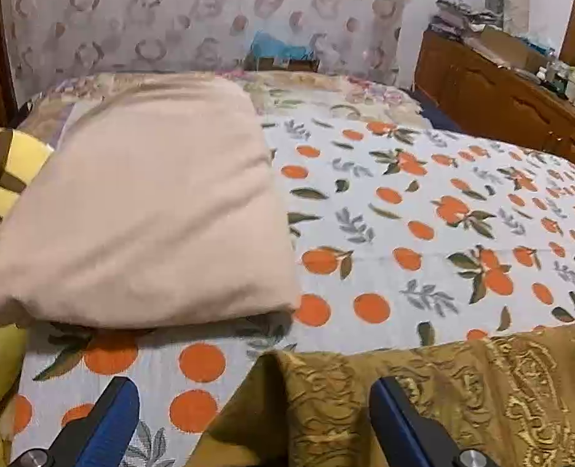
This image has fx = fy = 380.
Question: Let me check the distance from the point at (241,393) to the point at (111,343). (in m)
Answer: 0.072 metres

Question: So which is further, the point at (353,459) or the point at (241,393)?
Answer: the point at (241,393)

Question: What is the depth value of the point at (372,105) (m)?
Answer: 1.274 metres

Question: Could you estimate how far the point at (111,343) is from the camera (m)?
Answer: 0.156 metres

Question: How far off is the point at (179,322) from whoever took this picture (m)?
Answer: 0.161 metres

